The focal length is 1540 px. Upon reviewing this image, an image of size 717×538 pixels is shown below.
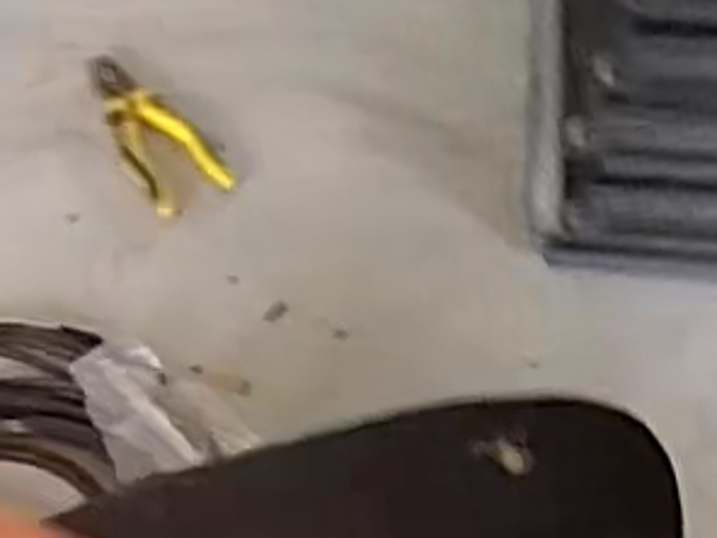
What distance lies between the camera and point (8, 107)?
4.339 feet

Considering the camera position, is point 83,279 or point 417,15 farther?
point 417,15

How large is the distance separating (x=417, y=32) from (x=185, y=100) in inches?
8.07

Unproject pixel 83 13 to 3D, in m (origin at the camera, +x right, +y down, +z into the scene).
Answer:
(-0.246, -0.229, 1.377)

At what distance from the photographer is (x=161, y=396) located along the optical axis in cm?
114.5

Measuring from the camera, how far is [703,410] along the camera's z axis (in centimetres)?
131.7

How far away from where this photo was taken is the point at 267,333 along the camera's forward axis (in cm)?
119.0

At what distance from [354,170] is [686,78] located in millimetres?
314

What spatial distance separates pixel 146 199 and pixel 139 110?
0.093 metres

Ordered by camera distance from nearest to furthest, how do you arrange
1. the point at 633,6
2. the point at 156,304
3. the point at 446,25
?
the point at 633,6 → the point at 156,304 → the point at 446,25

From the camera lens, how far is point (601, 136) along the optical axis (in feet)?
3.675

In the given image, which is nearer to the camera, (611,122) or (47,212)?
(611,122)

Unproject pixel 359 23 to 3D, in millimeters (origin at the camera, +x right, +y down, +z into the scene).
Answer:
(1, -211, 1334)

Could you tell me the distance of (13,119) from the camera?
131.4 cm

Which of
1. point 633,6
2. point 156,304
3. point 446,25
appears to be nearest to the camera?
point 633,6

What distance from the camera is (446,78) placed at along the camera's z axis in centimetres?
128.8

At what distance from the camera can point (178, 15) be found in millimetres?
1370

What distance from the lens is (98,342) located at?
1.151m

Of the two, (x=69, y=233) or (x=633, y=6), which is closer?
(x=633, y=6)

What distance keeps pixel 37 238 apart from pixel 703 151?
20.31 inches

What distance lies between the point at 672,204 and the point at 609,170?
2.20 inches

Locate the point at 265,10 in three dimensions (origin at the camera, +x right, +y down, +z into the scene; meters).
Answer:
(-0.082, -0.227, 1.363)

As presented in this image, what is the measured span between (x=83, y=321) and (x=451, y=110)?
347 mm
